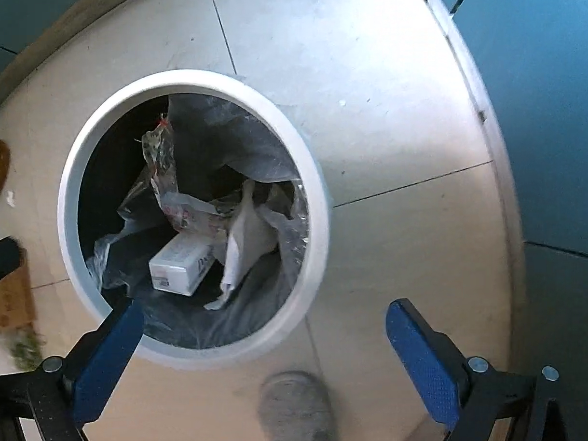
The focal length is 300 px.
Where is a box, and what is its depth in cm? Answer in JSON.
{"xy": [182, 264], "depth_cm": 28.1}
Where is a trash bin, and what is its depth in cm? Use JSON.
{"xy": [103, 164], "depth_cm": 25.3}
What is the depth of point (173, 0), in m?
0.469
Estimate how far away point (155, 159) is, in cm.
25.9
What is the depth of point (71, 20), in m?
0.470
